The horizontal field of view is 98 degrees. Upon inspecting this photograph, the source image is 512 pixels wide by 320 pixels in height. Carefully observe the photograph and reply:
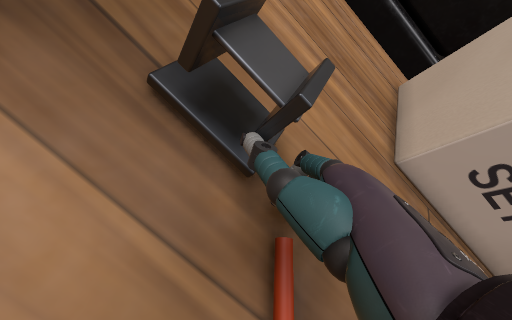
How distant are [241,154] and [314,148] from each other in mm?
133

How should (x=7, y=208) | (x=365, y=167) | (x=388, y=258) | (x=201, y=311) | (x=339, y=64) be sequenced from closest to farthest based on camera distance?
1. (x=388, y=258)
2. (x=7, y=208)
3. (x=201, y=311)
4. (x=365, y=167)
5. (x=339, y=64)

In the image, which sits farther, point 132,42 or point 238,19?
point 132,42

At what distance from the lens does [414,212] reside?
0.092 m

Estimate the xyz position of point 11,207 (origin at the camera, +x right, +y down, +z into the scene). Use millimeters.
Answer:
(-129, 25, 117)

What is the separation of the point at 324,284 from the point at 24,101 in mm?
273

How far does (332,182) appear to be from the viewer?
0.116 meters

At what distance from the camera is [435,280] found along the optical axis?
0.203 feet

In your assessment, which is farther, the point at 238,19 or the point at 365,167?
the point at 365,167

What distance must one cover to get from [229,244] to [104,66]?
173 millimetres

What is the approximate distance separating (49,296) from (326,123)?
0.333 metres

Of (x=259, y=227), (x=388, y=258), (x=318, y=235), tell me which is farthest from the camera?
(x=259, y=227)

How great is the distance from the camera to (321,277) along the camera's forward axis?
8.47 inches

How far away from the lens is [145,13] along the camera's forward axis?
222 millimetres

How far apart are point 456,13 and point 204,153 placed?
157.6 centimetres

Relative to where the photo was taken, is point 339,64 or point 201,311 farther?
point 339,64

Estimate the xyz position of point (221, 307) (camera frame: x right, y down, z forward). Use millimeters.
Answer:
(-24, 103, 155)

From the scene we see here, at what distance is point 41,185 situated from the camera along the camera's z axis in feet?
0.419

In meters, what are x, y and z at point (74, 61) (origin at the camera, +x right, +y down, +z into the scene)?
(-0.135, -0.073, 0.165)

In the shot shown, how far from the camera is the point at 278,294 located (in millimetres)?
171

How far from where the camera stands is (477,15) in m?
1.088

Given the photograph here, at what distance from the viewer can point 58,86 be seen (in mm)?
153

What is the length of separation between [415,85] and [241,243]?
0.626 metres
